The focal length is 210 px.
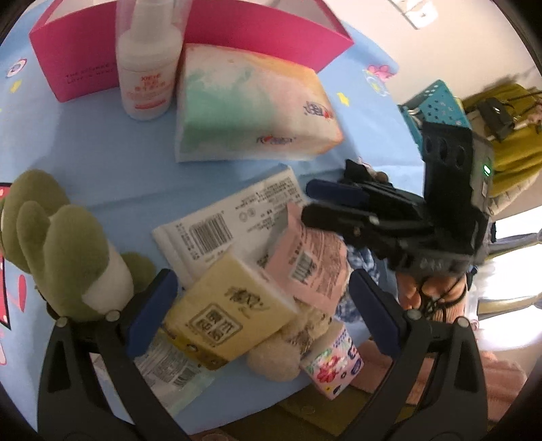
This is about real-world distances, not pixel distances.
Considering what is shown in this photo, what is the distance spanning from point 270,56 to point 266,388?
0.916ft

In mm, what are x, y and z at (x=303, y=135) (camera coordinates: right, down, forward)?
(28, -54, 136)

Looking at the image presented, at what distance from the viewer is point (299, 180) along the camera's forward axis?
18.6 centimetres

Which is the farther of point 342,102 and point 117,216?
point 342,102

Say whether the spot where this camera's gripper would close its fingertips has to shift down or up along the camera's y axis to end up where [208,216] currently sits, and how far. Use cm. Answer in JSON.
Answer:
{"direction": "up", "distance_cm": 3.3}

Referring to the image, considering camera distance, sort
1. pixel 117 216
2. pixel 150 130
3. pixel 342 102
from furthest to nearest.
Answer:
pixel 342 102 > pixel 150 130 > pixel 117 216

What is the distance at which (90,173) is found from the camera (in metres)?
0.110

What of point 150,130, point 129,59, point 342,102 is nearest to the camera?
point 129,59

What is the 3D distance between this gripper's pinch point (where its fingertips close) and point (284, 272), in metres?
0.014

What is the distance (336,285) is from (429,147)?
0.150m

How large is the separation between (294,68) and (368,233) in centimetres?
14.3

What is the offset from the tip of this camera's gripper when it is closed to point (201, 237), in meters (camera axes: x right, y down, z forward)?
(-0.040, -0.019, 0.002)

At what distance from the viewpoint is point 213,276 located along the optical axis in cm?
9.8

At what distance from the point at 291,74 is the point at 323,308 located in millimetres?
180

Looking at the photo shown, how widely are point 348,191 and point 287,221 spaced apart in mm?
64

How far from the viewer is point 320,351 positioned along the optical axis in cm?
13.7

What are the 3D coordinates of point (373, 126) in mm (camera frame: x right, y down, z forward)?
(178, -140, 280)

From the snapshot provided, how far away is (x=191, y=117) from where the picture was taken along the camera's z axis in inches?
3.87

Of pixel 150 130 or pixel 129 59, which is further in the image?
pixel 150 130

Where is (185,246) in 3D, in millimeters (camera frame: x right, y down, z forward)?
(-51, 22, 128)

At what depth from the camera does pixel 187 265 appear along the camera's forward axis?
0.417ft

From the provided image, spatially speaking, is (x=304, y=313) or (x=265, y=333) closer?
(x=265, y=333)

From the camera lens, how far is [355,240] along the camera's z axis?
127mm

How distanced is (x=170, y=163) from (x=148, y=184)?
0.023m

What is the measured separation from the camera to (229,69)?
11.1cm

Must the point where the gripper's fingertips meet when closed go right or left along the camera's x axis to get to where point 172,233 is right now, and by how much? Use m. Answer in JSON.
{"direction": "left", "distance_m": 0.059}

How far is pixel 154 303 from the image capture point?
7.7 cm
